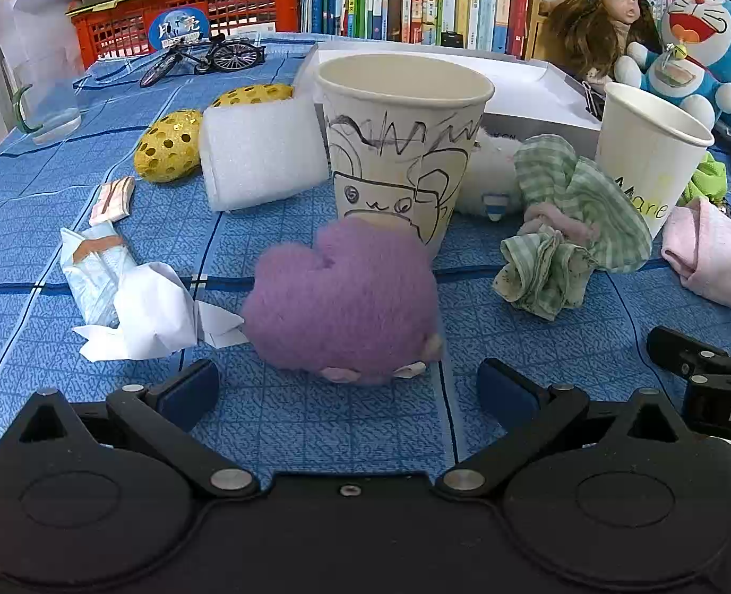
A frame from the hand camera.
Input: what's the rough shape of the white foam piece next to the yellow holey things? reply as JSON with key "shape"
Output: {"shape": "rectangular block"}
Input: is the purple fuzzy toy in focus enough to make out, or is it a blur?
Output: It's in focus enough to make out clearly.
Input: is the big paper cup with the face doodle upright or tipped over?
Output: It's standing upright.
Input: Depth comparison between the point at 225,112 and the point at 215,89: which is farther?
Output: the point at 215,89
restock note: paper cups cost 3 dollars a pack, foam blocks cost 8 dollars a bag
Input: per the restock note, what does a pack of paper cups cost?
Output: A pack of paper cups costs 3 dollars.
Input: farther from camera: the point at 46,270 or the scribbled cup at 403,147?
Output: the point at 46,270
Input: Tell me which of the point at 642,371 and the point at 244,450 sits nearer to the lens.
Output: the point at 244,450
